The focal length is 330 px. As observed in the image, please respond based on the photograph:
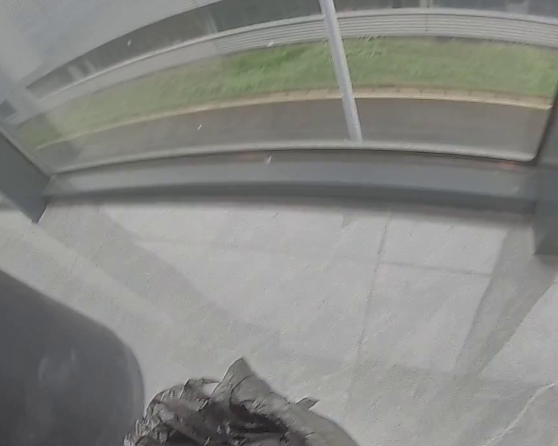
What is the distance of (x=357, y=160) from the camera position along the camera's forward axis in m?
0.709

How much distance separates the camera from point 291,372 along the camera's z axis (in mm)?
457

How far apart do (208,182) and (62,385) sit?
445mm

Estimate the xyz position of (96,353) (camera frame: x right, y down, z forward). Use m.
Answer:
(-0.286, 0.183, 0.468)

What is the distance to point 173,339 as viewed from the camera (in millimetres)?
556

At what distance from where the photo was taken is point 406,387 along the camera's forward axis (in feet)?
1.363

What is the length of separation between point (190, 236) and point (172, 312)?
15.4 cm

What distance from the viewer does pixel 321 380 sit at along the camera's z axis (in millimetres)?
442

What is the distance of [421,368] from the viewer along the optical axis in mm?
422

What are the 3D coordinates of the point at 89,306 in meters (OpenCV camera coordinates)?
(-0.419, 0.163, 0.690)

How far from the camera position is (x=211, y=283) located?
0.586 metres

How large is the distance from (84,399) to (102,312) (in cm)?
27.6

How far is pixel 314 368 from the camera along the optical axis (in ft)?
1.489

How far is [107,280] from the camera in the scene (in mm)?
708

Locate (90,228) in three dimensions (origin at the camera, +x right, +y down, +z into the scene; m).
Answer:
(-0.485, 0.000, 0.839)

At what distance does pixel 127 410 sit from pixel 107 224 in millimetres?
481

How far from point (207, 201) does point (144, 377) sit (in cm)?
36.6

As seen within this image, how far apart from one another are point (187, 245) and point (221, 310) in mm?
172
